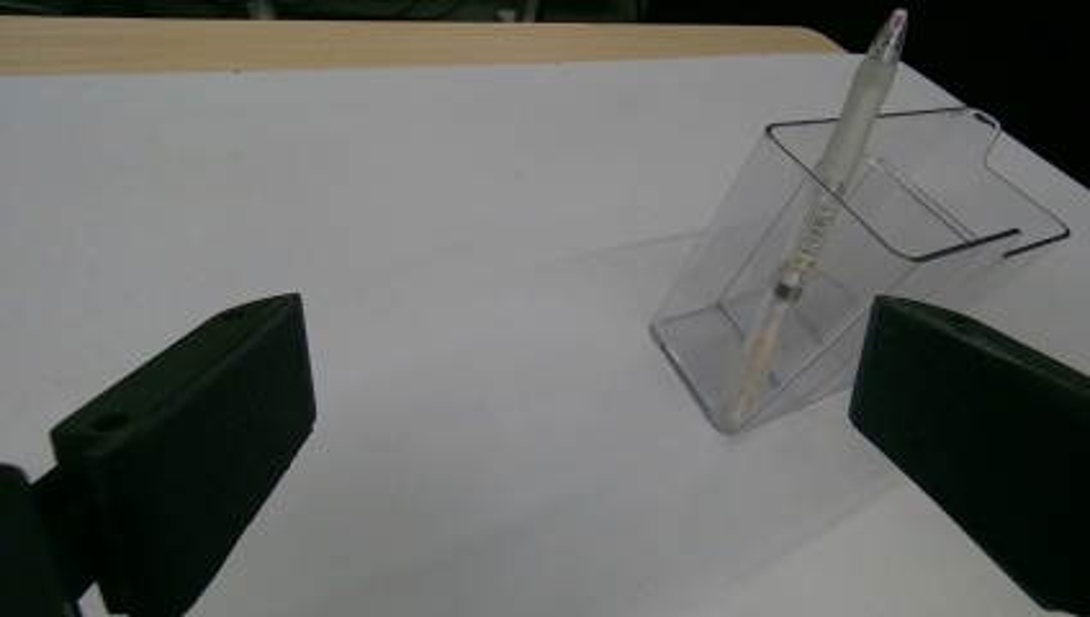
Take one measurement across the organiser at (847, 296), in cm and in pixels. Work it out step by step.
Real size: about 16.2 cm
Edges: (666, 353), (990, 117)
Size in the image = sqrt((990 - 666)^2 + (353 - 117)^2) = 401 px
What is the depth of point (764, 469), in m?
0.213
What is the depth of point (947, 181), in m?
0.233
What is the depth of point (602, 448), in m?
0.203
